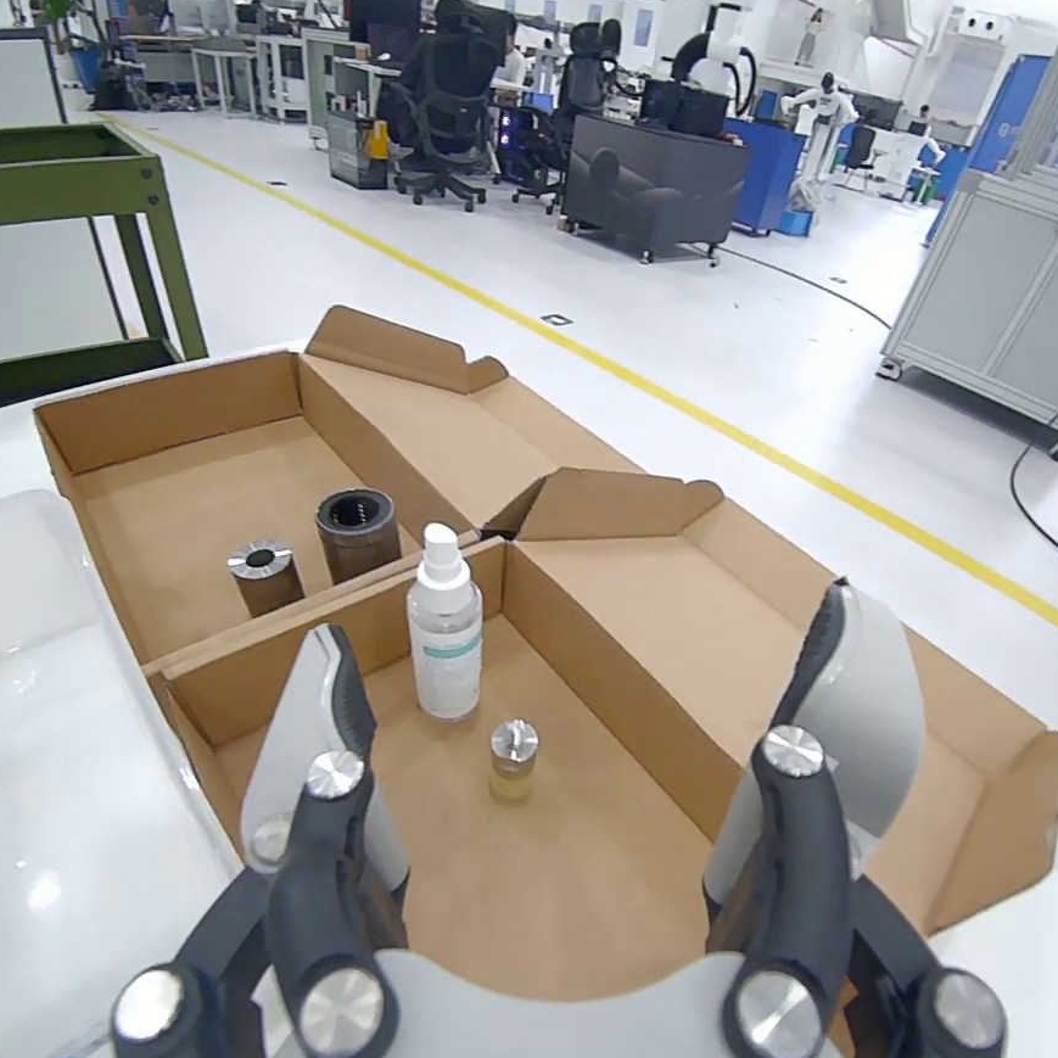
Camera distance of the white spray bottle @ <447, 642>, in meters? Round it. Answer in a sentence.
It's about 0.32 m away.

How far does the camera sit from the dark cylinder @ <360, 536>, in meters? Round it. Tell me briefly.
Looks like 0.38 m.

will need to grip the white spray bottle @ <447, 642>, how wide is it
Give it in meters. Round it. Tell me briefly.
0.04 m, roughly.

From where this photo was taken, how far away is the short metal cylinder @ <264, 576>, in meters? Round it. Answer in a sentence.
That's 0.37 m.

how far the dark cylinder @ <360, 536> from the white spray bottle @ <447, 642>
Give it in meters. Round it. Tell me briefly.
0.11 m or so.

